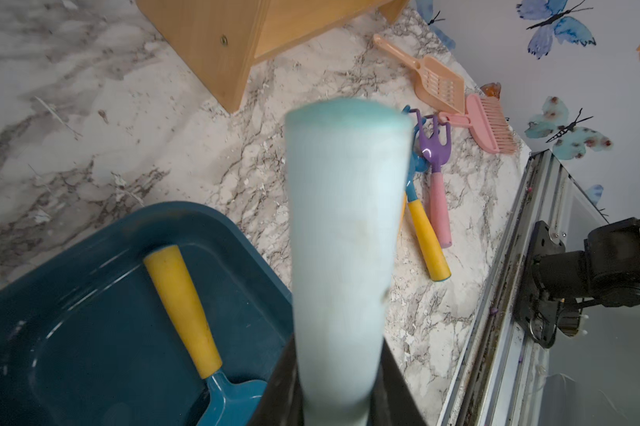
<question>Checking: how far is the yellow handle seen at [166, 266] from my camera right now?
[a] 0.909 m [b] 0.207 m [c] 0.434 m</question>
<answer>b</answer>
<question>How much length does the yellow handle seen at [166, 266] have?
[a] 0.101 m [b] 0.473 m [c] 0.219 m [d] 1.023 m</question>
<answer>a</answer>
